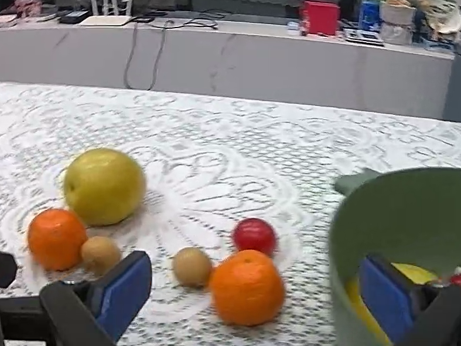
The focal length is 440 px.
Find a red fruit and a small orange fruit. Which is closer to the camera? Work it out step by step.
Red fruit: pixel (252, 233), depth ≈ 30.2 cm
Small orange fruit: pixel (245, 286), depth ≈ 23.9 cm
Depths: 23.9 < 30.2
Closer to the camera: small orange fruit
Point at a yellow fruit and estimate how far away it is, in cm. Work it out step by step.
Location: (105, 185)
Edges: (76, 158), (131, 213)
Apparent size = √((131 - 76)² + (213 - 158)²) = 78 px
Physical size ≈ 5.8 cm
Depth = focal length × physical size / apparent size = 440 × 5.8 / 78 = 32.7 cm
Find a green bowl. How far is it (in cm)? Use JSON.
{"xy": [437, 220], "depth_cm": 28.2}
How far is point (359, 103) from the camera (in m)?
1.625
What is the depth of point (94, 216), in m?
0.305
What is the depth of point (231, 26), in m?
1.670
